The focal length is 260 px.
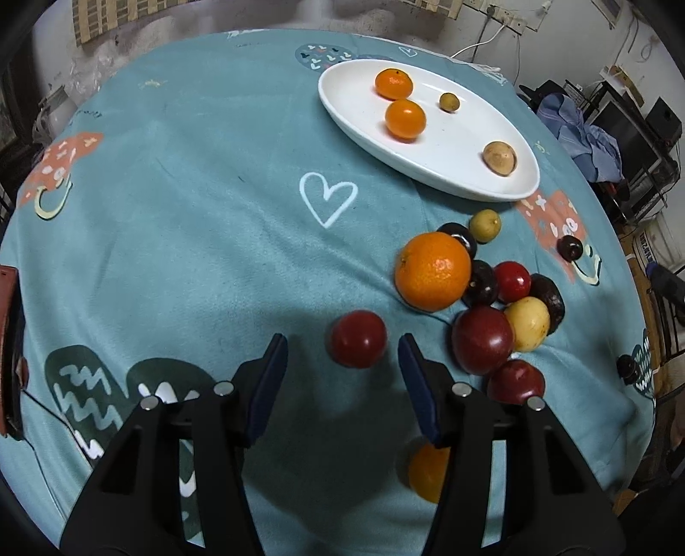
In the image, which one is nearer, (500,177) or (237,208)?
(237,208)

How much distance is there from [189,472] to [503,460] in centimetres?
19.1

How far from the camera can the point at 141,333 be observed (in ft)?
0.385

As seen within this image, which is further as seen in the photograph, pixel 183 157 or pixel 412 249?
pixel 183 157

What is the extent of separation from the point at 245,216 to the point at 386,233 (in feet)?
0.314

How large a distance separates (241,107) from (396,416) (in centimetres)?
29.6

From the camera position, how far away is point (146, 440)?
0.150 feet

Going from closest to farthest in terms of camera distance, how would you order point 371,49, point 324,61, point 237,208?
point 237,208
point 324,61
point 371,49

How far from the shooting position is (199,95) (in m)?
0.220

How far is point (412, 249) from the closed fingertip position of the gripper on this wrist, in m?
0.061

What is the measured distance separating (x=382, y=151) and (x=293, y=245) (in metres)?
0.090

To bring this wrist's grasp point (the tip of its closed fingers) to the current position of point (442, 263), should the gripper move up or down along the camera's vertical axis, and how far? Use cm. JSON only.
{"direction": "up", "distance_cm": 3.9}

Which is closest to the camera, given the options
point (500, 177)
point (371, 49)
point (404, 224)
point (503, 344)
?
point (503, 344)

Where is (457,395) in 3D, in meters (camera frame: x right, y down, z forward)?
(0.037, 0.040, 0.072)

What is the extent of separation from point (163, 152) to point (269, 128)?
0.100 metres

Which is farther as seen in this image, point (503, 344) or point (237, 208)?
point (237, 208)

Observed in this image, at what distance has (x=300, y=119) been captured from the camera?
21.8 centimetres

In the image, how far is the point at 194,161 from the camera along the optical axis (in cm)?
17.5

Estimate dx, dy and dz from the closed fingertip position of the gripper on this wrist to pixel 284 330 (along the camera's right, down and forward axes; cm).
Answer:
(-3.1, -0.2, 0.9)

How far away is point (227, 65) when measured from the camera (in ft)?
0.845

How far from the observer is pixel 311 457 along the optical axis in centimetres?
11.1

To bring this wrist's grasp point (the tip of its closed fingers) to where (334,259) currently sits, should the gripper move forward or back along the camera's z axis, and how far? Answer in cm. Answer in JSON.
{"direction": "forward", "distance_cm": 2.9}

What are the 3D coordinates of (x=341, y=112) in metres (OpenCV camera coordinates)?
(0.000, -0.153, 0.220)

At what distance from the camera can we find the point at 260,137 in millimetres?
200

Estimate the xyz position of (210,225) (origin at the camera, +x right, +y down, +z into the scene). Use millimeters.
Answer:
(-86, -30, 156)

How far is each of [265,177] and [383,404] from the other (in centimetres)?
17.1

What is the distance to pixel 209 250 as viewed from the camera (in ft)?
0.488
